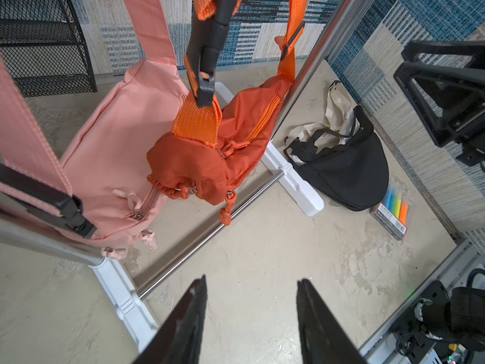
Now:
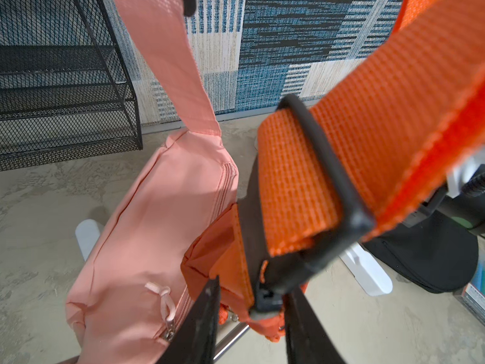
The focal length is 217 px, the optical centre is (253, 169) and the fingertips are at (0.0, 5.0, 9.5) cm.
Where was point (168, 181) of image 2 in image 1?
[127, 114]
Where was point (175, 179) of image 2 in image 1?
[134, 113]
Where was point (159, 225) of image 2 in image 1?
[120, 150]
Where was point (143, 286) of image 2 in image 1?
[110, 193]
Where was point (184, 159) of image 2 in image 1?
[143, 93]
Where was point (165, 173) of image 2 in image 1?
[124, 106]
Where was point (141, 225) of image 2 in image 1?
[104, 150]
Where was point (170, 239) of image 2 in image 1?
[131, 162]
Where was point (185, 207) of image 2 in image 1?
[145, 134]
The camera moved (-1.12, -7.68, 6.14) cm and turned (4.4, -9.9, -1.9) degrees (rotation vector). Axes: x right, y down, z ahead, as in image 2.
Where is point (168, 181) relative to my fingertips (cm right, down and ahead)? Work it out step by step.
Same point in image 1: (127, 114)
Lens distortion: small, but non-square pixels can throw off triangulation
Depth by eye ≈ 29.8 cm
Right of the camera = (x − centre x) × depth ÷ focal length = (168 − 253) × 29.8 ÷ 217 = -11.7 cm
Down from the camera = (y − centre y) × depth ÷ focal length = (181 − 169) × 29.8 ÷ 217 = 1.6 cm
Offset = (right, down, depth) − fingertips = (-11.7, 1.6, 29.8) − (0.0, 5.0, 9.5) = (-11.7, -3.4, 20.3) cm
Would closing now pinch that exact spot? no
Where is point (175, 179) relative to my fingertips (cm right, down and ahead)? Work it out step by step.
Same point in image 1: (134, 113)
Lens distortion: small, but non-square pixels can throw off triangulation
Depth by eye ≈ 29.8 cm
Right of the camera = (x − centre x) × depth ÷ focal length = (175 − 253) × 29.8 ÷ 217 = -10.7 cm
Down from the camera = (y − centre y) × depth ÷ focal length = (179 − 169) × 29.8 ÷ 217 = 1.4 cm
Offset = (right, down, depth) − fingertips = (-10.7, 1.4, 29.8) − (0.0, 5.0, 9.5) = (-10.7, -3.6, 20.3) cm
Would closing now pinch that exact spot? no
